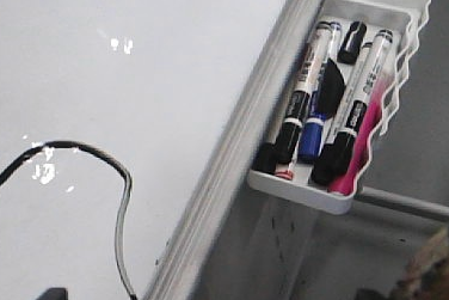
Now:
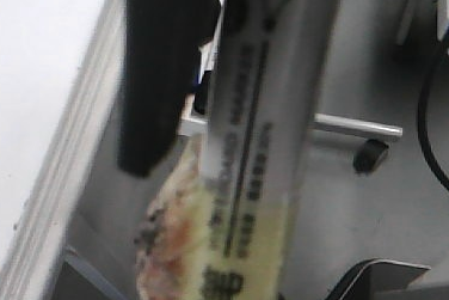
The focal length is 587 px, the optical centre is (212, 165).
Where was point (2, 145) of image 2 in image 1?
[154, 187]
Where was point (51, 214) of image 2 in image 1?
[189, 255]
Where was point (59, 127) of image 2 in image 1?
[202, 177]
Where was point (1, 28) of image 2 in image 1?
[163, 86]
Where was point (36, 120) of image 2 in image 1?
[183, 168]
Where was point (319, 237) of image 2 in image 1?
out of view
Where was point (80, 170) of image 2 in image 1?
[217, 218]
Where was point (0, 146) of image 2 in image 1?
[152, 188]
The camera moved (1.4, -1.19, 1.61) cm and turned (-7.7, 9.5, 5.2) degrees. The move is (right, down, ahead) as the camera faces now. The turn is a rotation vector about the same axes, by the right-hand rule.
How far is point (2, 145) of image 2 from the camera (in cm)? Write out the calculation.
Match in image 1: (154, 187)
Lens distortion: small
Corrected for the turn = (154, 187) rotated by (7.7, -9.5, -5.2) degrees = (51, 117)
Shift in x = 51 − 2 = 49 px
Pixels from centre = 51 − 212 = -161 px
Depth = (focal length × move right − pixels from centre × move ahead) ÷ shift = (587 × 1.4 − (-161) × 1.61) ÷ 49 = (821.8 − (-259.21)) ÷ 49 = 1081.01 ÷ 49 = 22.1 cm
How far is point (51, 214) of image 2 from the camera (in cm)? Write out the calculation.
Match in image 1: (189, 255)
Lens distortion: small
Corrected for the turn = (189, 255) rotated by (7.7, -9.5, -5.2) degrees = (96, 182)
Shift in x = 96 − 51 = 45 px
Pixels from centre = 96 − 212 = -116 px
Depth = (focal length × move right − pixels from centre × move ahead) ÷ shift = (587 × 1.4 − (-116) × 1.61) ÷ 45 = (821.8 − (-186.76)) ÷ 45 = 1008.56 ÷ 45 = 22.4 cm
